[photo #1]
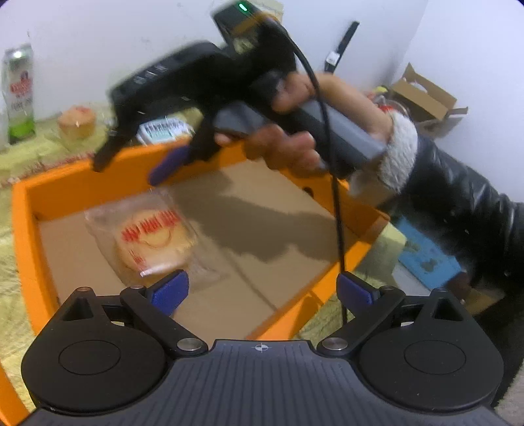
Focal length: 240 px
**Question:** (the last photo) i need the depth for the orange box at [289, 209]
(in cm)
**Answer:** approx. 33.4 cm

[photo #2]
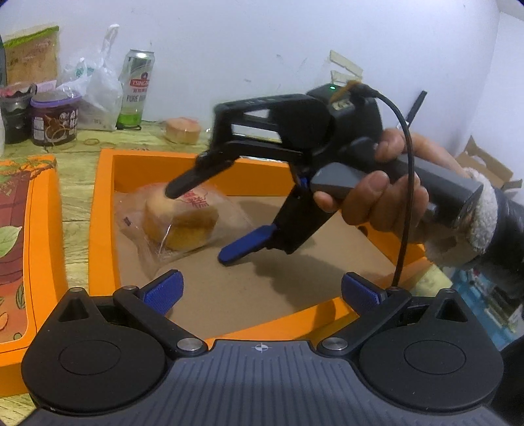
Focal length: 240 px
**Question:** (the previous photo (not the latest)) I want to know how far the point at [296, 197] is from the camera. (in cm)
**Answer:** approx. 36.3 cm

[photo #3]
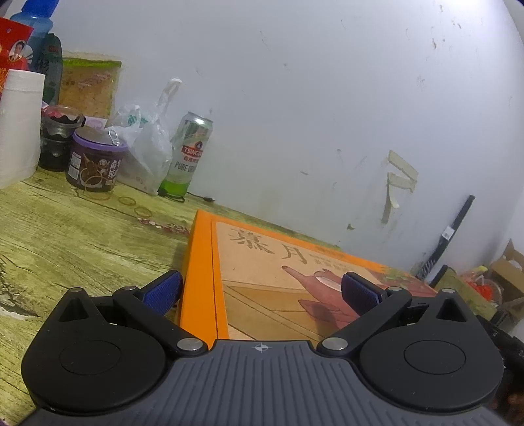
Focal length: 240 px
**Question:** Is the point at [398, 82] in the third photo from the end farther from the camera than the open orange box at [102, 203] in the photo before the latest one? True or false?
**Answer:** true

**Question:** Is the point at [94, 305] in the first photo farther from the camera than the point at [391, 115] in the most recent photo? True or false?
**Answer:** false

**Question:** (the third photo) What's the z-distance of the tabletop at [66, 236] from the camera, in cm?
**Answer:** approx. 20.7 cm

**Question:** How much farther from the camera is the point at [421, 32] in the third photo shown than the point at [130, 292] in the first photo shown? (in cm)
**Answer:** 39.5 cm

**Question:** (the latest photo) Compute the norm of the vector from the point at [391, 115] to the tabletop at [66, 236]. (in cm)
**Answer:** approx. 74.1 cm

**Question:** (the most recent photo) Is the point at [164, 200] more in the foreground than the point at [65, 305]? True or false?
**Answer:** false

